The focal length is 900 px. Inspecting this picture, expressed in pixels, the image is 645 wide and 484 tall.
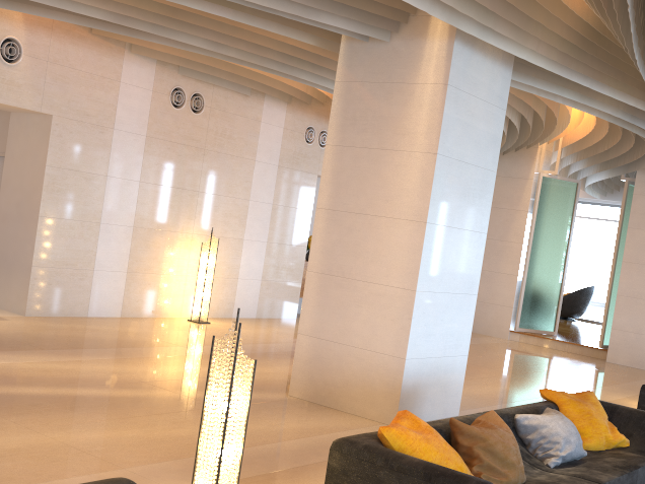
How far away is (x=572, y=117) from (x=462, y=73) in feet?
27.8

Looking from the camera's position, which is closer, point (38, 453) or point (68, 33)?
point (38, 453)

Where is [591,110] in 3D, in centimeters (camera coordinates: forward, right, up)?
(1087, 322, 158)

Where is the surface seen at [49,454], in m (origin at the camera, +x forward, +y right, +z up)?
(5.72, -1.76, -1.36)

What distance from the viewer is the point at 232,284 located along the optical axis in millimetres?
14621

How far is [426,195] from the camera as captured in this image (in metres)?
8.14

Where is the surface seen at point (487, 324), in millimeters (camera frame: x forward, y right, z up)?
(18387, 3356, -1677)

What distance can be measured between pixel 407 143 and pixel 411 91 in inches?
18.8

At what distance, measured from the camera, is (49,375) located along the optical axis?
809cm

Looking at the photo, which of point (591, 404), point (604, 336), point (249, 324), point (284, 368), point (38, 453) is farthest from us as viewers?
point (604, 336)

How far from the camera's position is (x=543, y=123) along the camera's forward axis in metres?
15.0

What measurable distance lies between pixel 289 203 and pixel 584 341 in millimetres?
6863

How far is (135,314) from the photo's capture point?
42.6 ft

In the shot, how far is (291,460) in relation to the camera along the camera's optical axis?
648 centimetres

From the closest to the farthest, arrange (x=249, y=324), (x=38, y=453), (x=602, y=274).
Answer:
(x=38, y=453), (x=249, y=324), (x=602, y=274)

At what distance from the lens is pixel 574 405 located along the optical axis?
7113mm

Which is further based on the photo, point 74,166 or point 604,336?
point 604,336

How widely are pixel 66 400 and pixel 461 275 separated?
12.8 ft

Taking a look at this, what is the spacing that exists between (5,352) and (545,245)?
12106 mm

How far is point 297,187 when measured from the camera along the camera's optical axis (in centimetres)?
1566

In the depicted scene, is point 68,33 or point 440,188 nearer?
point 440,188

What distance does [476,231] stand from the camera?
8933 millimetres

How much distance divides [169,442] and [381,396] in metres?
2.45
